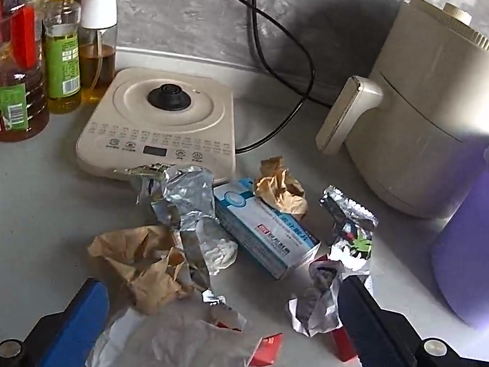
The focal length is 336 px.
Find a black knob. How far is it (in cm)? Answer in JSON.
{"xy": [169, 98], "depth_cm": 40.3}
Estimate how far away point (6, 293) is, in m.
0.225
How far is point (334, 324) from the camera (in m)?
0.235
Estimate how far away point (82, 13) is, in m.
0.349
